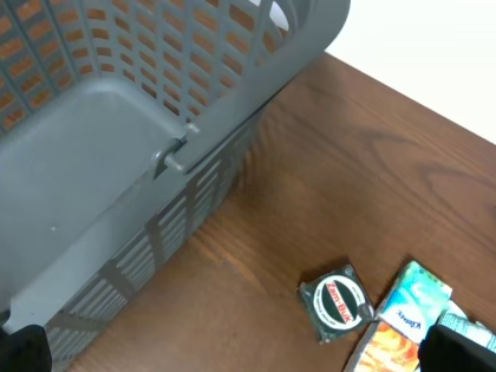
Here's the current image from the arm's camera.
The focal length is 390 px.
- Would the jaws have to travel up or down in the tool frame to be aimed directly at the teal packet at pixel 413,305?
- down
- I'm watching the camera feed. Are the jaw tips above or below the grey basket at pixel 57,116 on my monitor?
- below
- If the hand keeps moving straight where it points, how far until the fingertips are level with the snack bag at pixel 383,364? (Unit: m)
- 0.201 meters
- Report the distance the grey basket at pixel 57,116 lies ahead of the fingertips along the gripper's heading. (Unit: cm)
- 38.3 centimeters
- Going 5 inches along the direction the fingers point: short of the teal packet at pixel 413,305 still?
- yes
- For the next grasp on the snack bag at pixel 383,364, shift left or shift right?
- right
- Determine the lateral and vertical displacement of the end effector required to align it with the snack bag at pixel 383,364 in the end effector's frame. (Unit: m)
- right 0.149 meters, down 0.226 meters
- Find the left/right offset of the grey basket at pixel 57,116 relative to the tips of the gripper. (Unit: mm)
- left 207 millimeters
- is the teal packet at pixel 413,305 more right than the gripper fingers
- yes
